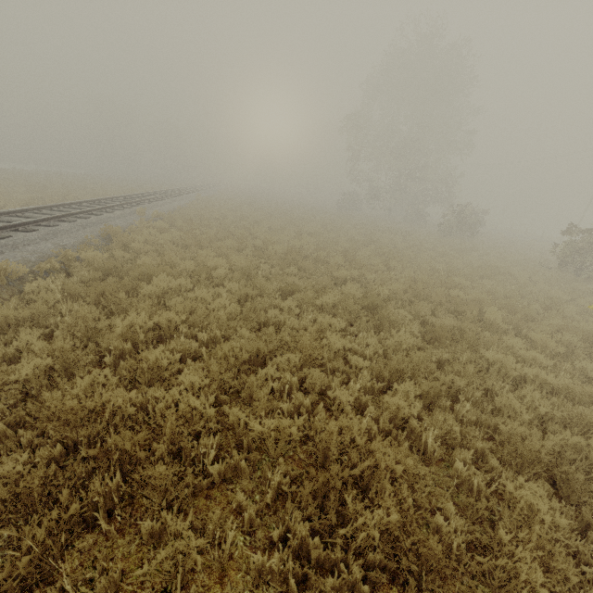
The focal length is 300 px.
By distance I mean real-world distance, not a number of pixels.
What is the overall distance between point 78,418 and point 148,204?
18.5 metres

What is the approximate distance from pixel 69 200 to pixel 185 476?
2087 centimetres

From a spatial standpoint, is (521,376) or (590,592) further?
(521,376)

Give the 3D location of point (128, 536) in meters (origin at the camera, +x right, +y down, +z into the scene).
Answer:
(-1.57, 2.23, 2.76)

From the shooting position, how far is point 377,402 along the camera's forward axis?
461 centimetres

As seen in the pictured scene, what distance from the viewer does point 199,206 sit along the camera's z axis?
23.1m

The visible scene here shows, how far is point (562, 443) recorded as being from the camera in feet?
12.7

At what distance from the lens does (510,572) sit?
2609mm

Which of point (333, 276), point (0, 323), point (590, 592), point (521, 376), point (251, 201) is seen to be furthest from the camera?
point (251, 201)

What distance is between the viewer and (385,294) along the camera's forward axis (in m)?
8.72

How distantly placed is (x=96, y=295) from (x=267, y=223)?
1339cm

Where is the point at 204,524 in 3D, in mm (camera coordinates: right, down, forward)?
(-868, 2151, 2793)

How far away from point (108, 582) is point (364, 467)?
241 centimetres

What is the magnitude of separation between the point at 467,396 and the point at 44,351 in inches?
271

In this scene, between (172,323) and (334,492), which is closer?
(334,492)

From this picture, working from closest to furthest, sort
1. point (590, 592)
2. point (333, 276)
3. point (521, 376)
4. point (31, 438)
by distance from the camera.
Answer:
point (590, 592), point (31, 438), point (521, 376), point (333, 276)

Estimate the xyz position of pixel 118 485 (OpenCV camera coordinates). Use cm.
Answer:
(-178, 188, 296)

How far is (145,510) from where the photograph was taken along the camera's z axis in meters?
2.98

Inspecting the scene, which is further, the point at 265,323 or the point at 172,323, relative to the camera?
the point at 265,323

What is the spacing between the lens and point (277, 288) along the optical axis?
28.1ft

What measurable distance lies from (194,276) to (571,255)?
18567mm

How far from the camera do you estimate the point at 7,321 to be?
5102mm
